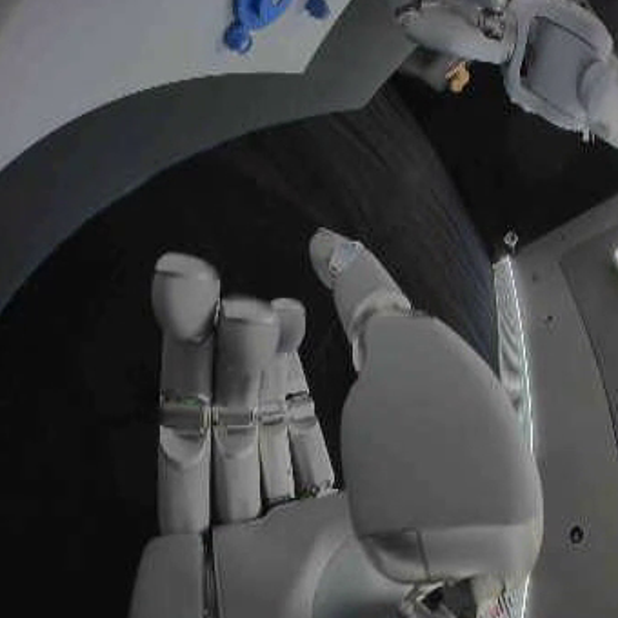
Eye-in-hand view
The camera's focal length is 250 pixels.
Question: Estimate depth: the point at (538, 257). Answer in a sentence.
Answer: That's 178 cm.

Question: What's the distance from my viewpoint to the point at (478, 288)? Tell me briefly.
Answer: Roughly 178 cm.

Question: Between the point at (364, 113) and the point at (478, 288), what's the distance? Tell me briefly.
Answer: Around 144 cm, point to point.

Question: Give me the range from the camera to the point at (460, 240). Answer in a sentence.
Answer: That's 181 cm.

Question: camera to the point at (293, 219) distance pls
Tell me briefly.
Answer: Estimated at 82 cm.

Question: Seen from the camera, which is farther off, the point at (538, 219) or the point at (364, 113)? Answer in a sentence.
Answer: The point at (538, 219) is further away.

